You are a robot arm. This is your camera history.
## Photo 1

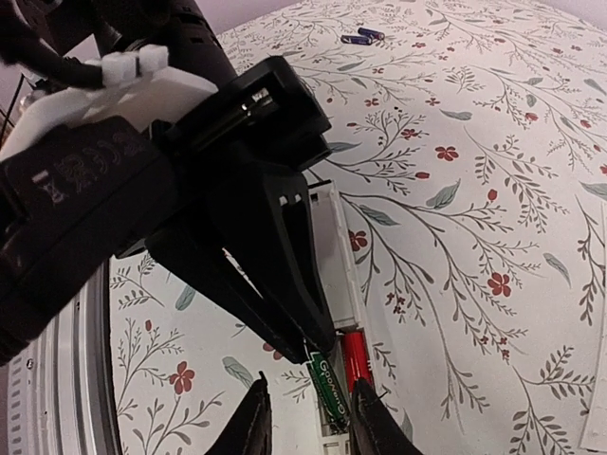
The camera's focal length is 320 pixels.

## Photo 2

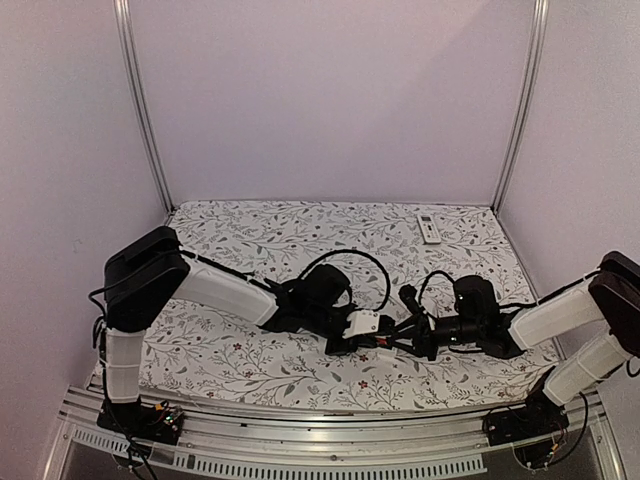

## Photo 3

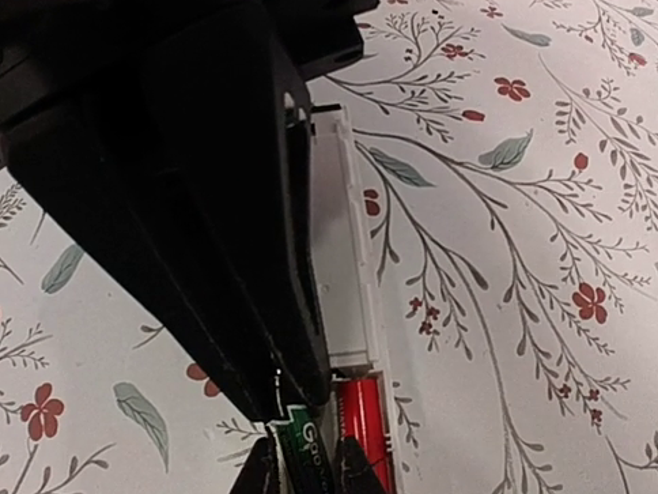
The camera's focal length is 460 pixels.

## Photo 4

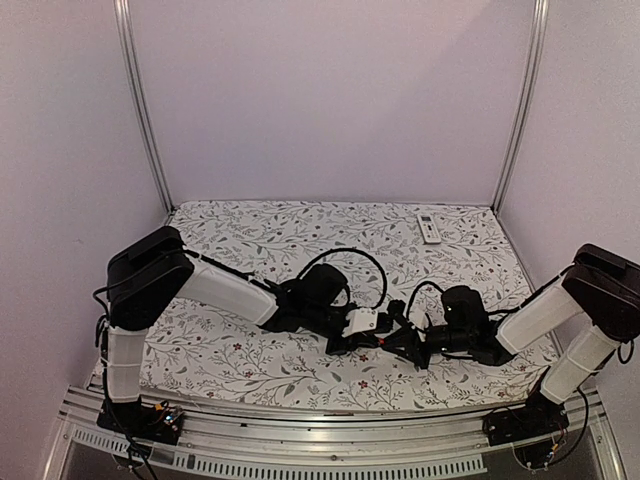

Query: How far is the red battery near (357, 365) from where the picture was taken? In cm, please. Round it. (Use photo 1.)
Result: 13 centimetres
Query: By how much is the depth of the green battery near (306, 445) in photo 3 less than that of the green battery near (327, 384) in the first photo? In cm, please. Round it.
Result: 2 centimetres
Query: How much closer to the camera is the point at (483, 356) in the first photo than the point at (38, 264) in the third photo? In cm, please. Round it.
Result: 3 centimetres
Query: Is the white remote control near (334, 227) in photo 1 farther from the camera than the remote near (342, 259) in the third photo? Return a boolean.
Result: true
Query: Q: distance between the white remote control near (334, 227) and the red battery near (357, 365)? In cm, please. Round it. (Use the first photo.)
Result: 7 centimetres
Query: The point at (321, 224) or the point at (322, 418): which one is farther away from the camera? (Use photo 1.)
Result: the point at (321, 224)
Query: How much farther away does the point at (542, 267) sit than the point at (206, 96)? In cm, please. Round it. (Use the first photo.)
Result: 5 centimetres
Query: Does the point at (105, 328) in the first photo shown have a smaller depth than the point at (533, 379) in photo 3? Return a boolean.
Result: false
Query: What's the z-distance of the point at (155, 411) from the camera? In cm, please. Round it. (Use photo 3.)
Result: 13 centimetres
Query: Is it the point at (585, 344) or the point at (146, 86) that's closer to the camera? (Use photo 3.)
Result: the point at (146, 86)
